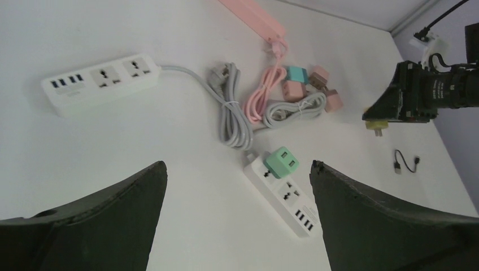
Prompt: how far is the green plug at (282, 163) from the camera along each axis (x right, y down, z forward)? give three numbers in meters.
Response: (0.063, 0.041, 0.369)

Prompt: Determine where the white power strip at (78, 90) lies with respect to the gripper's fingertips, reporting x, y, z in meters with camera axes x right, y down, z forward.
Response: (-0.225, -0.083, 0.187)

